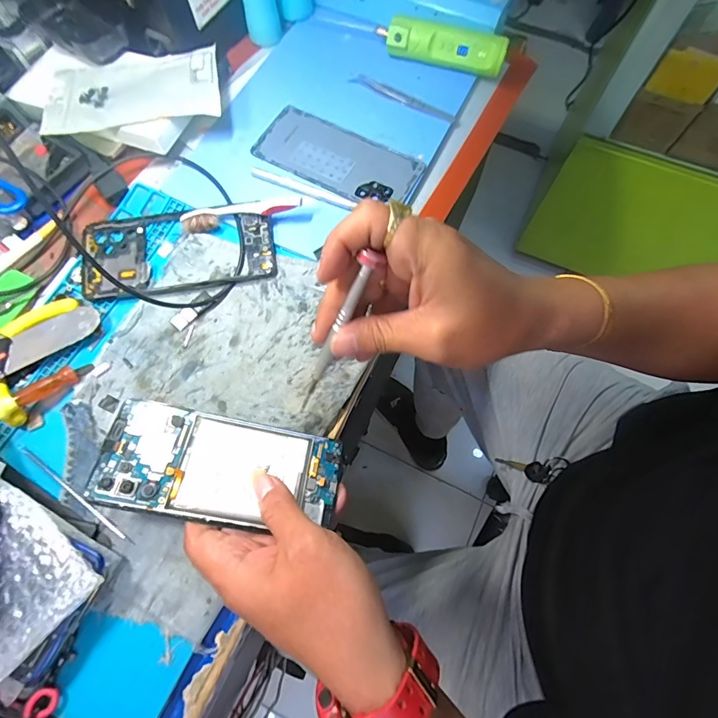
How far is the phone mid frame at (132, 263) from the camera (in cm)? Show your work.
Edges: (82, 267), (274, 242)
Actual size parallel to the image plane ≈ 16.5 cm
Size in pixels = sqrt((274 - 82)^2 + (267 - 242)^2) = 194 px
Focal length ≈ 410 px
Depth = focal length * actual size / size in pixels = 410 * 16.5 / 194 = 34.9 cm
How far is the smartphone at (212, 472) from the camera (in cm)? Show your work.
Edges: (101, 447), (338, 487)
Actual size parallel to the image plane ≈ 16.2 cm
Size in pixels = sqrt((338 - 101)^2 + (487 - 447)^2) = 240 px
Depth = focal length * actual size / size in pixels = 410 * 16.2 / 240 = 27.7 cm
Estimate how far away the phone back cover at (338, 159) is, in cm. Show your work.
Edges: (265, 129), (414, 191)
Actual size parallel to the image plane ≈ 15.2 cm
Size in pixels = sqrt((414 - 265)^2 + (191 - 129)^2) = 161 px
Depth = focal length * actual size / size in pixels = 410 * 15.2 / 161 = 38.7 cm
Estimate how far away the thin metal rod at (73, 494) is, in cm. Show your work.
Edges: (21, 448), (131, 545)
Actual size parallel to the image plane ≈ 10.2 cm
Size in pixels = sqrt((131 - 21)^2 + (545 - 448)^2) = 147 px
Depth = focal length * actual size / size in pixels = 410 * 10.2 / 147 = 28.4 cm
